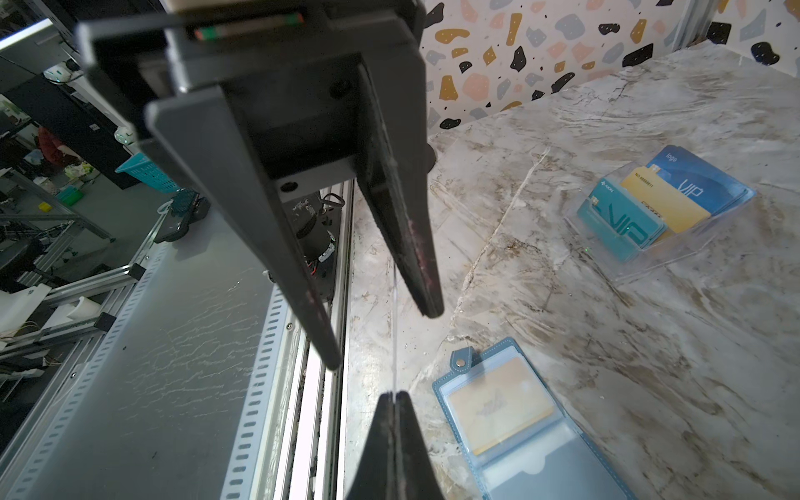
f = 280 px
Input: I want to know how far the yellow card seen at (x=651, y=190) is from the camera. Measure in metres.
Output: 0.314
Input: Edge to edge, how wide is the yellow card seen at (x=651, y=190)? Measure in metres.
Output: 0.033
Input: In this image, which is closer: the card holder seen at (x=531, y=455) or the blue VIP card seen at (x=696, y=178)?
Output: card holder
